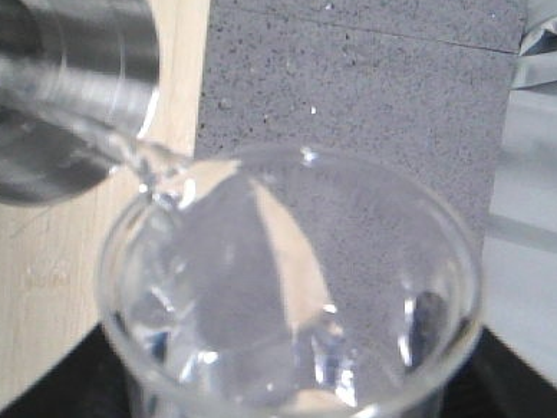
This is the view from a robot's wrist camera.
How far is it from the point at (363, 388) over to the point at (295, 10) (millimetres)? 270 mm
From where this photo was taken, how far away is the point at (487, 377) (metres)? Somewhere near 0.089 m.
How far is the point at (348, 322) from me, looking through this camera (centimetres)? Close to 12.7 cm.
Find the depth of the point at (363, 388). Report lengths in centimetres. 12.5 cm from the camera.
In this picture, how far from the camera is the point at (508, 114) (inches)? Maybe 21.5 in.
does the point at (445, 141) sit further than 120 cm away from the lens No.
